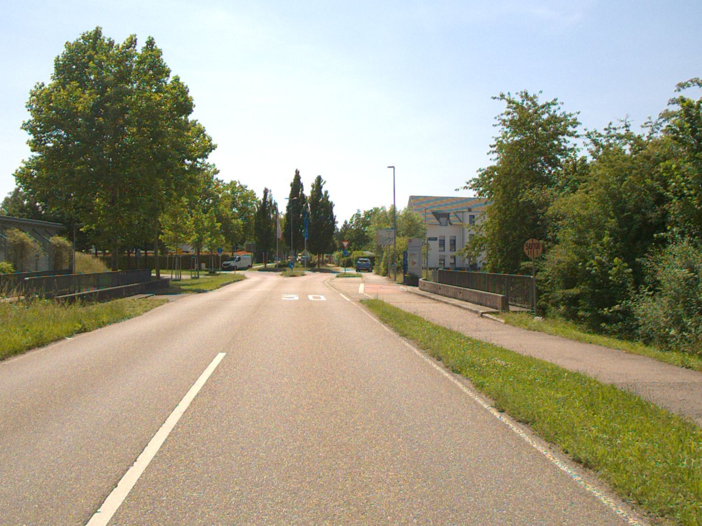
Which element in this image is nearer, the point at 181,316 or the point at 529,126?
the point at 181,316

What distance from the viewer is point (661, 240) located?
2045cm

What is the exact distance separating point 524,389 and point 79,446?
4.76 metres

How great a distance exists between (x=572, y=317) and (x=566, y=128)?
17.7 metres

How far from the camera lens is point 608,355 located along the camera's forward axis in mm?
14213

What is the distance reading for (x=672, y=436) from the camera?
23.0ft

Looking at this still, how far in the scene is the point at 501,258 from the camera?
123 feet

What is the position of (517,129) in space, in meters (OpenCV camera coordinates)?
(7.21, -5.53, 35.16)

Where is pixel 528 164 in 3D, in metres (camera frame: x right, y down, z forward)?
(7.45, -3.96, 34.09)

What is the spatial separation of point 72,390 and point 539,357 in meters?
7.54

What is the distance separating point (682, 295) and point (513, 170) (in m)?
18.0

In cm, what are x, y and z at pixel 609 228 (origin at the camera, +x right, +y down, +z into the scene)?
(633, -80, 2000)

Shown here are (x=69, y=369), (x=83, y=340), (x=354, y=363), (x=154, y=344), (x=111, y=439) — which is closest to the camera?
(x=111, y=439)

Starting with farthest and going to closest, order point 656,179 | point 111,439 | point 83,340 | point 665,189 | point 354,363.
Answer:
point 656,179
point 665,189
point 83,340
point 354,363
point 111,439

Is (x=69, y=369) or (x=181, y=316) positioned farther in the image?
(x=181, y=316)

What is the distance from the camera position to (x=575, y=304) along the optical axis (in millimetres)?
23080

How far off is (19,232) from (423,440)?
44576 millimetres

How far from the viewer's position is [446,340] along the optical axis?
554 inches

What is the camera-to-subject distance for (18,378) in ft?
32.6

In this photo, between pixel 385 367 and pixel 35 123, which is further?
pixel 35 123

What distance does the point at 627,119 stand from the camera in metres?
25.5

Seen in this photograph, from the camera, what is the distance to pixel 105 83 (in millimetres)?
38808

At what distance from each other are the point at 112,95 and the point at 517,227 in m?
19.9
